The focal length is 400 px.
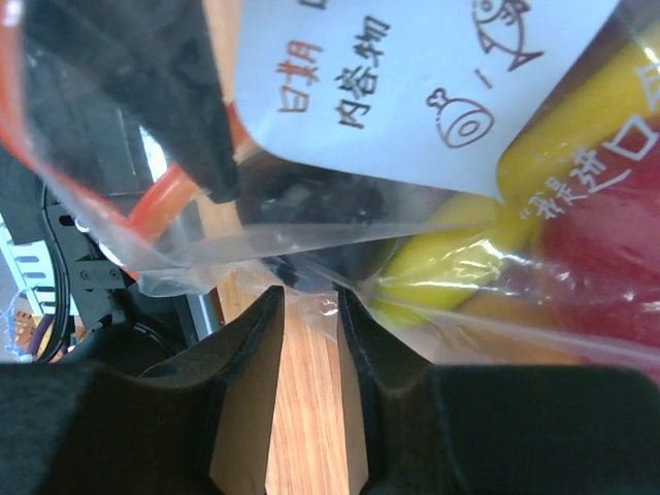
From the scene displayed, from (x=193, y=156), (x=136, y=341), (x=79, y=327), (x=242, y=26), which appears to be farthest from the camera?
(x=79, y=327)

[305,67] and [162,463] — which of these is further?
[305,67]

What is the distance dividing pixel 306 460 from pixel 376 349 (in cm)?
20.4

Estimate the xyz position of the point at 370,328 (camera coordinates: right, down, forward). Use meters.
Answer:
(0.011, 0.021, 0.102)

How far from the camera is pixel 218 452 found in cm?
6.1

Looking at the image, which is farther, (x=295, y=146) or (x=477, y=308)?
(x=477, y=308)

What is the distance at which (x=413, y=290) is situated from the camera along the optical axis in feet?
0.477

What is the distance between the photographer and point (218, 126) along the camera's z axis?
82 mm

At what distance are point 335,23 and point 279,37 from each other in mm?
10

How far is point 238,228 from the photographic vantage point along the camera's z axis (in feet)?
0.364

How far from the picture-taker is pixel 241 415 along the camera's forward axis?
7.7cm

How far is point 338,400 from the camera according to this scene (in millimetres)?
229

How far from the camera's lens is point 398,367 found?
76mm

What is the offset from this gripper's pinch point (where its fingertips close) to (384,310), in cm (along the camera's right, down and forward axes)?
(2.9, 0.6, 0.9)

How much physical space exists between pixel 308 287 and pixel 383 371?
0.092 m

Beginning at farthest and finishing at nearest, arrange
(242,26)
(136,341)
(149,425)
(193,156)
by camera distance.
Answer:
(136,341), (193,156), (242,26), (149,425)

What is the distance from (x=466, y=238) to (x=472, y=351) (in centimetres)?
4.6

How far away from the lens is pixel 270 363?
0.114m

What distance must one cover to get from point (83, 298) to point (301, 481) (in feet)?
0.593

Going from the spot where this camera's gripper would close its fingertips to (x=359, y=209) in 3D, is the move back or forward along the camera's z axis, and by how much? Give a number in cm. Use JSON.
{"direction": "back", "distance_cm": 3.6}

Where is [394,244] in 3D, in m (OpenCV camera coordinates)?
(0.024, 0.000, 0.141)

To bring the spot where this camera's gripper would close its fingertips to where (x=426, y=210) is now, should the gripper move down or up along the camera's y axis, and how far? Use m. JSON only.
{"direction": "up", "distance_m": 0.030}

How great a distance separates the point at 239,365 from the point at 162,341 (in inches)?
6.40

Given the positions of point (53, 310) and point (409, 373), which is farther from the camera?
point (53, 310)

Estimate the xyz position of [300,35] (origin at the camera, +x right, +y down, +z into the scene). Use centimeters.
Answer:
(-0.5, -3.7, 7.1)

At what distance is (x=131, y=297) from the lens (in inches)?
9.03

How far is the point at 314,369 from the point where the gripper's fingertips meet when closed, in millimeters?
91
